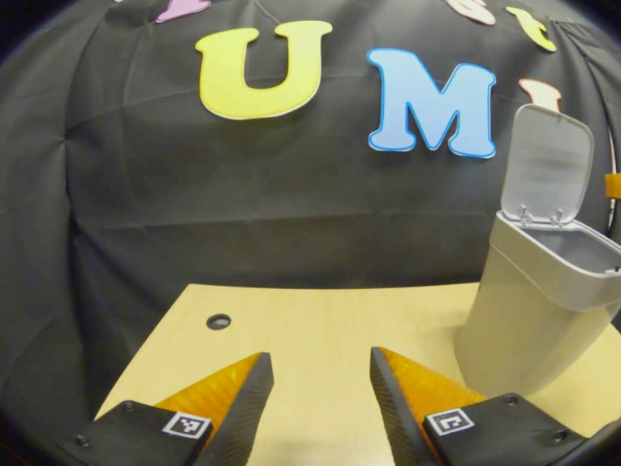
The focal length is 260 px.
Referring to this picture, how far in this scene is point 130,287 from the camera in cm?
71.0

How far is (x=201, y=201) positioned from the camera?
24.00 inches

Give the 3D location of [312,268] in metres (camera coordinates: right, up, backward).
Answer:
(0.004, -0.104, -0.669)

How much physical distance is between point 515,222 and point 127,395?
683 mm

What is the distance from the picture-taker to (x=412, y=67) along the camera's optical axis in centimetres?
45.9

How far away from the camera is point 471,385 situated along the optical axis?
0.942 feet

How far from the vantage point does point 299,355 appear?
41.3 centimetres

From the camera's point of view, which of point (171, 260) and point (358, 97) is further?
point (171, 260)

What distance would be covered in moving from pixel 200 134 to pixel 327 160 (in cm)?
31.7

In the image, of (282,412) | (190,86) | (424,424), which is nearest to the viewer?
(424,424)

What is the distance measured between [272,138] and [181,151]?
0.233 metres

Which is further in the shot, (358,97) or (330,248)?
(330,248)

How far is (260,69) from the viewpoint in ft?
1.593

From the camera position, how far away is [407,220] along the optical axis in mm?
609

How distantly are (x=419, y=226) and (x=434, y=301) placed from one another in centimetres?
21.6

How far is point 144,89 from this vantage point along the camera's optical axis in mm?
481

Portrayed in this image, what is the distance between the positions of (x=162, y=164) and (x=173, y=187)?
0.078 m

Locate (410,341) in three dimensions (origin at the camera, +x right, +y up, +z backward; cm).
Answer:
(19.3, -23.6, -43.3)

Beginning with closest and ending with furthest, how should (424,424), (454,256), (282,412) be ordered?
(424,424) → (282,412) → (454,256)

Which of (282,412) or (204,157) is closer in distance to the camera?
(282,412)

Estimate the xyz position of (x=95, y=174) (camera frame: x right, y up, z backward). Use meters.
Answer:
(-0.651, 0.208, -0.565)

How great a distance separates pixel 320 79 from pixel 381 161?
0.872ft

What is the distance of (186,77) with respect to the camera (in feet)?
1.575
